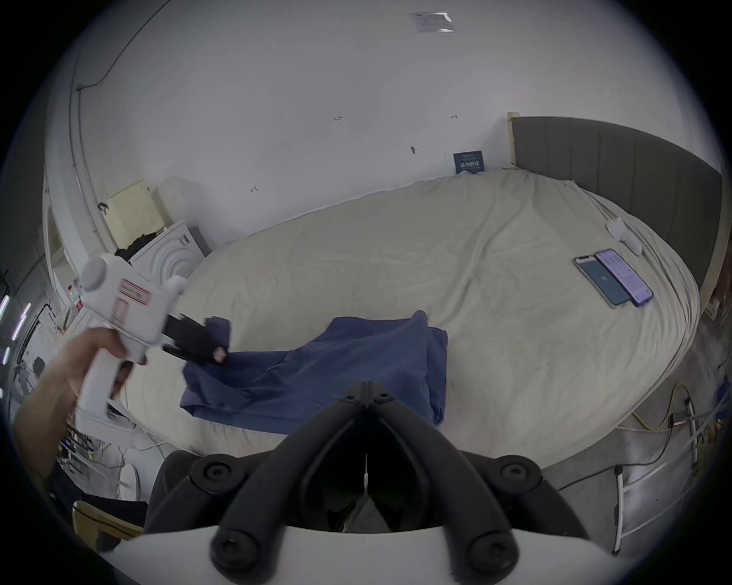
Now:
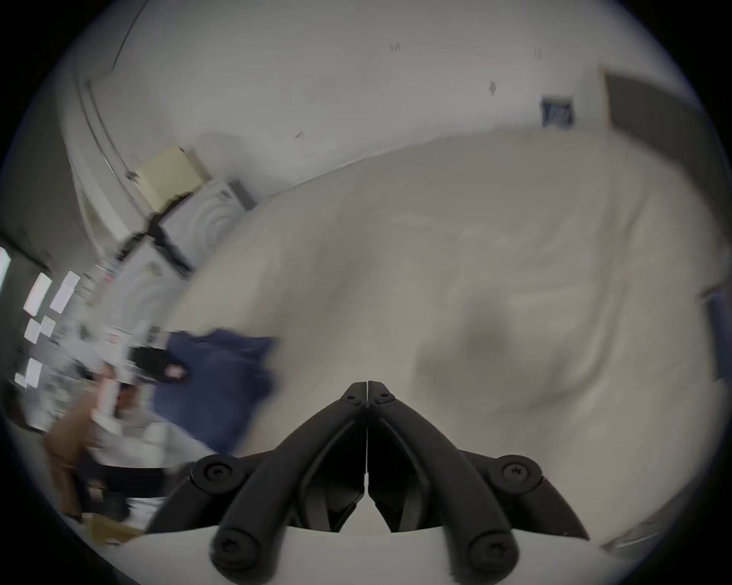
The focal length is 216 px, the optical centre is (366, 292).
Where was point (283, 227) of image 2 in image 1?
[242, 267]
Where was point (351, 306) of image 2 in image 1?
[295, 308]
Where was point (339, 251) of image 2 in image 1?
[286, 279]
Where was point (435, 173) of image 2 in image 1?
[358, 221]
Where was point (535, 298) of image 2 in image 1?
[410, 287]
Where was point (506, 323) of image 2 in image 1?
[389, 302]
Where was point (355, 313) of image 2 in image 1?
[298, 312]
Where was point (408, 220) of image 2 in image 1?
[334, 255]
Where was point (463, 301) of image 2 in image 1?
[363, 295]
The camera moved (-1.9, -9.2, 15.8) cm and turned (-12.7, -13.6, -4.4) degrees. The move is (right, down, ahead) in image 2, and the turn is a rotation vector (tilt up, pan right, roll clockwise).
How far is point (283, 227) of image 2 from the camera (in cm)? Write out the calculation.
In image 1: (242, 267)
Lens distortion: too large to triangulate
Depth by eye ~ 62.3 cm
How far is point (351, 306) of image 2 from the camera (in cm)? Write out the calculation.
In image 1: (295, 308)
Lens distortion: small
With the camera's turn undone = (295, 308) rotated by (12.7, 13.6, 4.4) degrees = (349, 257)
Shift in y = 257 - 306 = -49 px
Pixels from centre = 257 - 292 = -35 px
Depth = (focal length * move down - pixels from centre * move ahead) / shift = (216 * (-9.2) - (-35) * 15.8) / (-49) = (-1987.2 - (-553)) / (-49) = -1434.2 / (-49) = 29.3 cm
